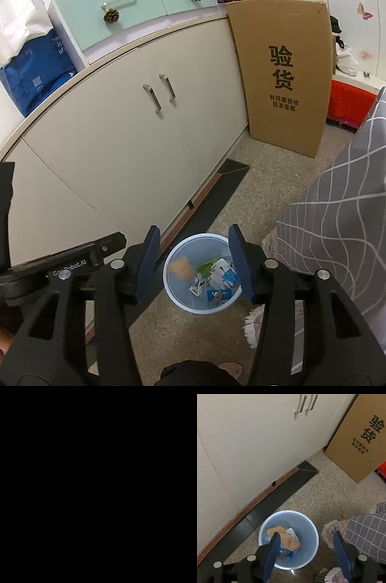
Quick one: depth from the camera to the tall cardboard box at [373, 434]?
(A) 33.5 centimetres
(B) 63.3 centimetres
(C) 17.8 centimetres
B
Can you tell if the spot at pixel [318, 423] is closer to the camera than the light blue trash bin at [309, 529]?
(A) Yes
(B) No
B
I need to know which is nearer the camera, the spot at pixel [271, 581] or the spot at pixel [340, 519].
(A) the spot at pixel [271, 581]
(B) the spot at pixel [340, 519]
A
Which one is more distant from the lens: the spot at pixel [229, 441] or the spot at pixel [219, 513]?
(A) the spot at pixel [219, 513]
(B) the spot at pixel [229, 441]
A
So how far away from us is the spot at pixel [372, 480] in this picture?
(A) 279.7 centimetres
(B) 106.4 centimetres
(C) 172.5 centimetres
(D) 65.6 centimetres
B
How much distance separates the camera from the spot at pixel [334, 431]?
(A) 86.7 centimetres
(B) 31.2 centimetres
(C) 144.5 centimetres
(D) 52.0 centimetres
A
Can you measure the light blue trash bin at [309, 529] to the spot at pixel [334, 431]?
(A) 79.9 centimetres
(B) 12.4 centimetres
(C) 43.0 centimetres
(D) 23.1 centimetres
A
